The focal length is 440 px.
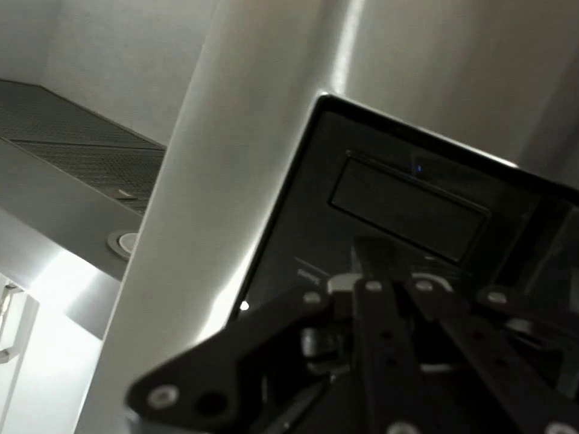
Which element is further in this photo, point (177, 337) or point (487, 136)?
point (177, 337)

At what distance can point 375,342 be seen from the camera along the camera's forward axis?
0.310ft

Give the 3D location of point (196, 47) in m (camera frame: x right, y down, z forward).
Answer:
(-0.184, -0.337, 0.883)

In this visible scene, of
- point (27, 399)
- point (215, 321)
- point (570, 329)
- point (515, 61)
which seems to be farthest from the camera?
point (27, 399)

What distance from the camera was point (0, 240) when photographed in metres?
0.405

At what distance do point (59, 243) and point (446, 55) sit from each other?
0.345 m

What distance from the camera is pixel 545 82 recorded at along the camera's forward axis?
0.177m

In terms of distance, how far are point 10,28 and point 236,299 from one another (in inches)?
37.65

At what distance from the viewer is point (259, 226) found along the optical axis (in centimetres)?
22.2

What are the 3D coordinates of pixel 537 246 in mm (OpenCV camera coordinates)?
(105, 12, 188)

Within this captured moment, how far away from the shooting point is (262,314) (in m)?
0.112

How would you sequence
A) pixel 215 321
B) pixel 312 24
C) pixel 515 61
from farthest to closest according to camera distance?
pixel 215 321, pixel 312 24, pixel 515 61

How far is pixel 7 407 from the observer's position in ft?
2.391

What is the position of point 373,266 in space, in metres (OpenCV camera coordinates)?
(0.026, 0.016, 0.140)

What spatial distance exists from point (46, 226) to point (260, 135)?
28.5 centimetres

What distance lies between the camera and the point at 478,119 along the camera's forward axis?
0.612ft

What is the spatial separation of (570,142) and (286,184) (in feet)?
0.398

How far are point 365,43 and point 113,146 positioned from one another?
673mm

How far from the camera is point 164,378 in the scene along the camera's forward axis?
89mm

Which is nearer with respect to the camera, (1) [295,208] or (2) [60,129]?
(1) [295,208]

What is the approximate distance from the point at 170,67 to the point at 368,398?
0.933 metres

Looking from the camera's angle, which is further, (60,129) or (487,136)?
(60,129)

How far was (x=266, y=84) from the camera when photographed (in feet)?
0.699
